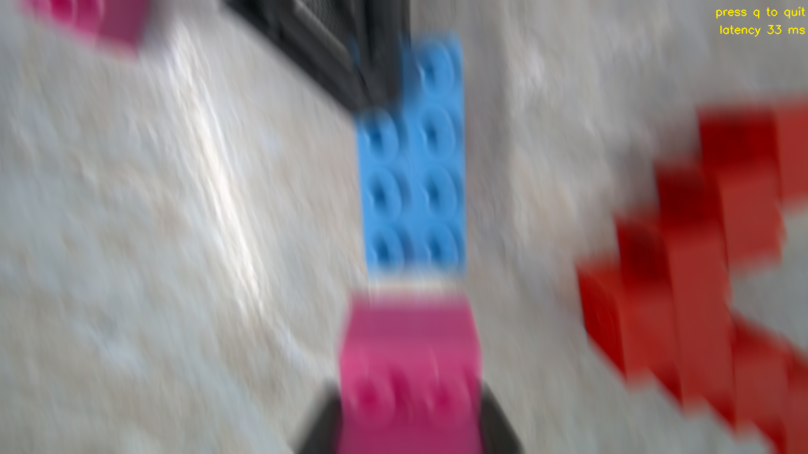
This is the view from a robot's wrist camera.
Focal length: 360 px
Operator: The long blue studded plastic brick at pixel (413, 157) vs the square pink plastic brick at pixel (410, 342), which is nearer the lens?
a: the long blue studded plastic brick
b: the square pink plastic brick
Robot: b
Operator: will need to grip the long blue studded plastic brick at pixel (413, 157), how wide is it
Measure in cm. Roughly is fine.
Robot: 3 centimetres
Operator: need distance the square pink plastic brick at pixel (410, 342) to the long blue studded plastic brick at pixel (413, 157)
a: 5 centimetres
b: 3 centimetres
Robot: a
